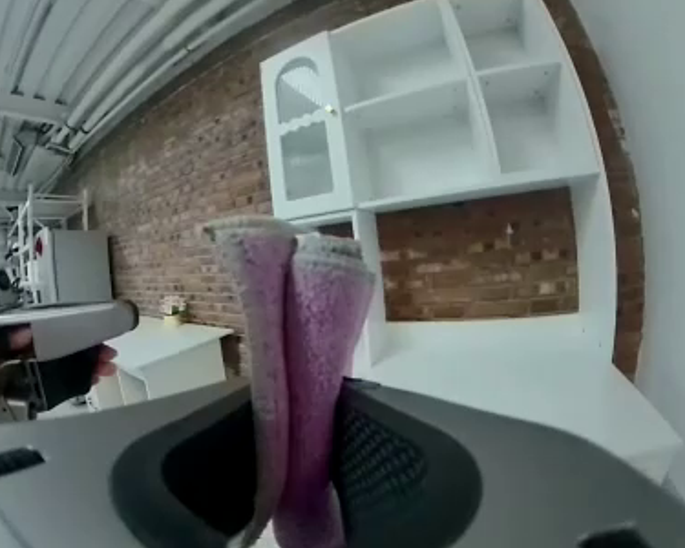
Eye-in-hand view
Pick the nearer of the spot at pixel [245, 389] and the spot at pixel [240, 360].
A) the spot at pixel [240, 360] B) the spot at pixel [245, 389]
B) the spot at pixel [245, 389]
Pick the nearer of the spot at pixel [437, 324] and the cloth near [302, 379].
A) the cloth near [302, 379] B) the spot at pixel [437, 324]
A) the cloth near [302, 379]
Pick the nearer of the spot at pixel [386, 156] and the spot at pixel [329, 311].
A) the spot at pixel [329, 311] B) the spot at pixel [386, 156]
A) the spot at pixel [329, 311]
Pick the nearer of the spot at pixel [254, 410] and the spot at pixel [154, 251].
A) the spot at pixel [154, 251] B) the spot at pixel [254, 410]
B) the spot at pixel [254, 410]
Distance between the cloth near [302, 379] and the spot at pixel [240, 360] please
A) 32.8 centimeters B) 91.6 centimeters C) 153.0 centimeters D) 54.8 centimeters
C) 153.0 centimeters
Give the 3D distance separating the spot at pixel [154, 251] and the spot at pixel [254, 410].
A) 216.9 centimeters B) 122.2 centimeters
A) 216.9 centimeters
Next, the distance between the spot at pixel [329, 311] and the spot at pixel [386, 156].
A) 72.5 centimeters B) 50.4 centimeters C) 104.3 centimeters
C) 104.3 centimeters
